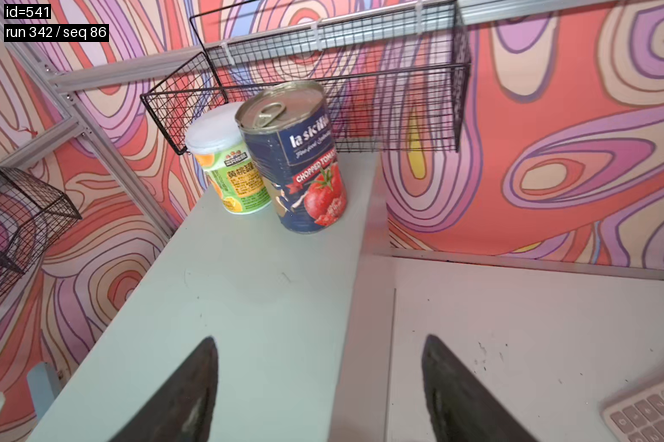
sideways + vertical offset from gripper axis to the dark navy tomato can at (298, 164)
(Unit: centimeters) Left 1.0 cm, up 0.3 cm.
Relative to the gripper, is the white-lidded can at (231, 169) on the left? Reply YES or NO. YES.
